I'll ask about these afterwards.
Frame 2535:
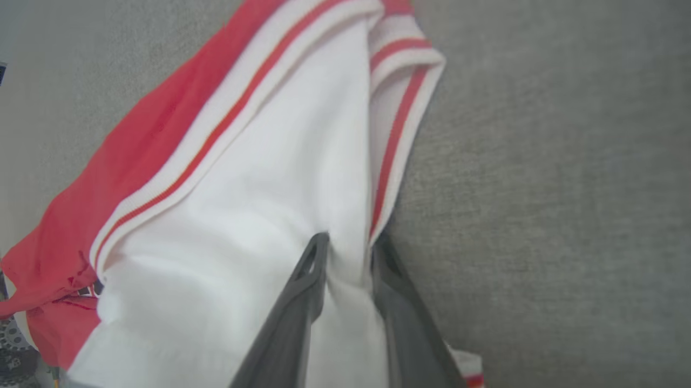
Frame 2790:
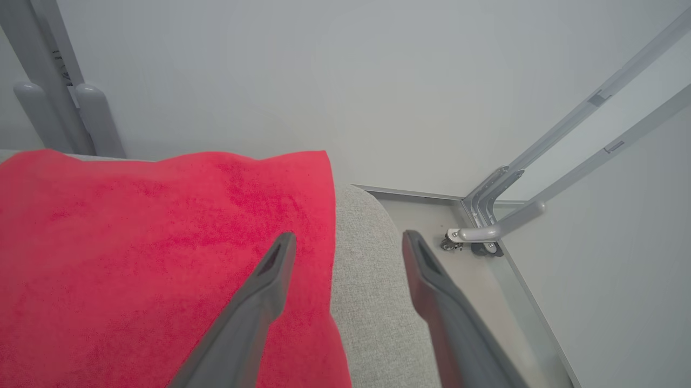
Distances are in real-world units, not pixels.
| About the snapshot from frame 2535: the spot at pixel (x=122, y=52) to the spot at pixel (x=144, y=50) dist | 2.6 cm |
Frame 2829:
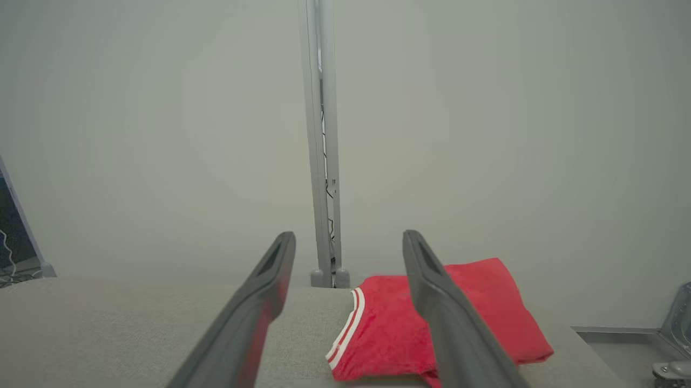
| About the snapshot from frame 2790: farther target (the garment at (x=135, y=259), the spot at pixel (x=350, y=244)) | The spot at pixel (x=350, y=244) |
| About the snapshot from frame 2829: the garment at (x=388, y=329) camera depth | 27.8 cm |
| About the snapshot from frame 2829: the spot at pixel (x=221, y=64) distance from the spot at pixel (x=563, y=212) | 90.1 cm |
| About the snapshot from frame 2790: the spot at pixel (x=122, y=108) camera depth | 45.8 cm |
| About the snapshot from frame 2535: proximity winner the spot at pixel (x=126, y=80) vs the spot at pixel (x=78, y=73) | The spot at pixel (x=126, y=80) |
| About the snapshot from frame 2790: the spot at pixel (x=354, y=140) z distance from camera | 61.9 cm |
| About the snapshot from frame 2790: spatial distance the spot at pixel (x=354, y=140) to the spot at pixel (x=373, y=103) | 10.6 cm |
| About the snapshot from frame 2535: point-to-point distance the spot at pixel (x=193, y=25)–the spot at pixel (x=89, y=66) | 11.2 cm |
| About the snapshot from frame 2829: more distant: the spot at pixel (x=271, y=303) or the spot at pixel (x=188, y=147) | The spot at pixel (x=188, y=147) |
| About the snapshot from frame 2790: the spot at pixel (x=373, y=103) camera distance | 54.0 cm |
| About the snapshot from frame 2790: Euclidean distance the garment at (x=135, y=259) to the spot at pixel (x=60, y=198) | 6.2 cm |
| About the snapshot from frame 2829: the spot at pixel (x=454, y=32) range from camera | 54.8 cm |
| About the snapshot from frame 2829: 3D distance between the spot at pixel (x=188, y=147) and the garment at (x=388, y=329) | 67.3 cm |
